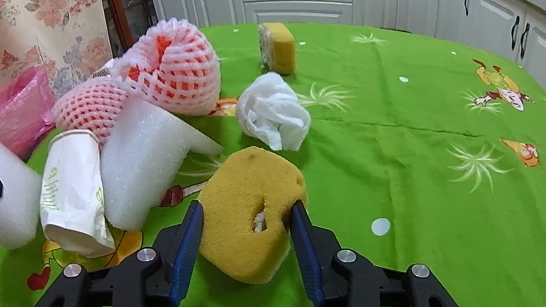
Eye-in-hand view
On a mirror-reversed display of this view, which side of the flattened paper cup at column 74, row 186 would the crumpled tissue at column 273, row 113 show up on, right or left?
Left.

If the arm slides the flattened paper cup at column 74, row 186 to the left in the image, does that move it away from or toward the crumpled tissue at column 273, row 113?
Away from.

